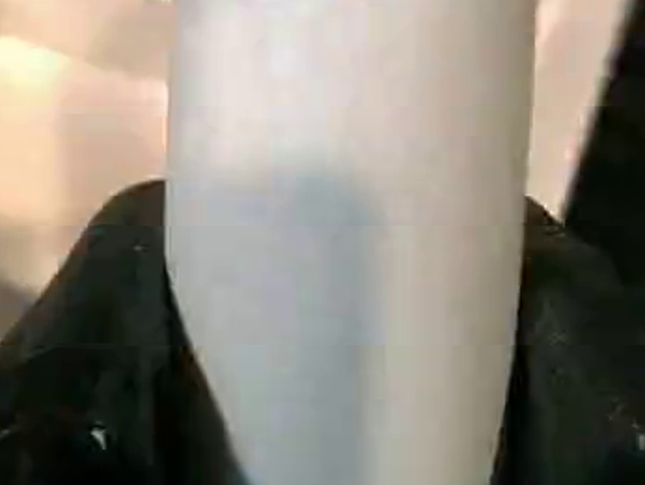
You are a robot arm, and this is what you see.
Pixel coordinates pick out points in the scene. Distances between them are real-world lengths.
I'm wondering how far point <127, 368> is from point <528, 454>. 4.1 centimetres
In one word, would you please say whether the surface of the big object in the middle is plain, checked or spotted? Plain
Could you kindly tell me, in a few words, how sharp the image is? Blurry and low in detail
Tell me how far it is between point <481, 405> and the point at <360, 92>. 3.4 centimetres
Point <325, 28> to point <463, 319>, how far? 3.1 centimetres
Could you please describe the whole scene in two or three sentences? A large, pale grey-white object with a rounded, tapering shape fills the middle of the view. Dark black parts, probably the gripper, sit on either side of it near the bottom. Behind it is a warm beige and peach-toned background, with a dark area at the right edge.
